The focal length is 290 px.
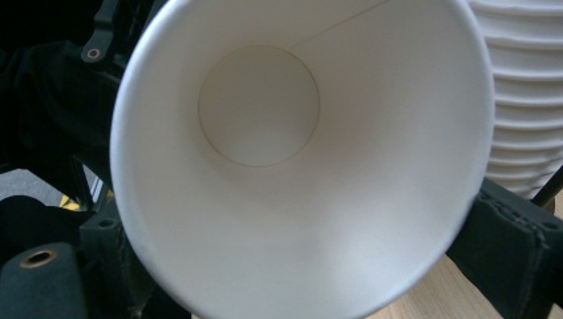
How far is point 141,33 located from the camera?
0.135 m

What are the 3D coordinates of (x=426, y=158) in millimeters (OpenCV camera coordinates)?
(39, 0, 76)

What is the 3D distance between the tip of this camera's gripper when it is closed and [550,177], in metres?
0.138

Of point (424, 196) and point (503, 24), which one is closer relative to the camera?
point (424, 196)

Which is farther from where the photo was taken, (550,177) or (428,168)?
(550,177)

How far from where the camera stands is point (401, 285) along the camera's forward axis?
0.072m

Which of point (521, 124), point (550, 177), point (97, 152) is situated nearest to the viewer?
point (521, 124)

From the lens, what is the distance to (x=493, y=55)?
0.115m

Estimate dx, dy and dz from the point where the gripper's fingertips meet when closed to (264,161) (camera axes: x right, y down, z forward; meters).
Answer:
(-0.016, -0.005, 0.021)

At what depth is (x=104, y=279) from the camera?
0.196 ft

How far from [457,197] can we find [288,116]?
0.073m

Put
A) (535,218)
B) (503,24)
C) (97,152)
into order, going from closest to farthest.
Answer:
(535,218) → (503,24) → (97,152)

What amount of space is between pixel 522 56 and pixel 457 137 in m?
0.073

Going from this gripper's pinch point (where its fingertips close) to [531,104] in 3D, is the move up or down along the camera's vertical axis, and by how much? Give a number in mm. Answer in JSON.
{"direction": "up", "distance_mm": 29}

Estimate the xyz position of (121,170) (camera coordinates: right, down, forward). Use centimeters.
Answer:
(-2.6, 0.2, 4.8)

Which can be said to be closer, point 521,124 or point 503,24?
point 503,24

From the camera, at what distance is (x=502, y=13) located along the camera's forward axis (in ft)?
0.342

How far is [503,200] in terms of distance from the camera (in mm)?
67

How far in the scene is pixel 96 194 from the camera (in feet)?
3.759

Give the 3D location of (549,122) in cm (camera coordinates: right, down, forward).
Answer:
(11.6, -1.6, 12.4)

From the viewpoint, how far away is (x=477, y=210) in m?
0.069

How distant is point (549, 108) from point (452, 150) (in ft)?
0.291

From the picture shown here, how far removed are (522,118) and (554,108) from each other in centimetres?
1.1

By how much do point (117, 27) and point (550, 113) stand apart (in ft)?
0.629

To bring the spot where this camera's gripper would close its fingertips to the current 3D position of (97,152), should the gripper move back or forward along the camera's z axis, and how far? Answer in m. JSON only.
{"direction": "forward", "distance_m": 0.292}

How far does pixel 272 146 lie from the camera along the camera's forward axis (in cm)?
13.1
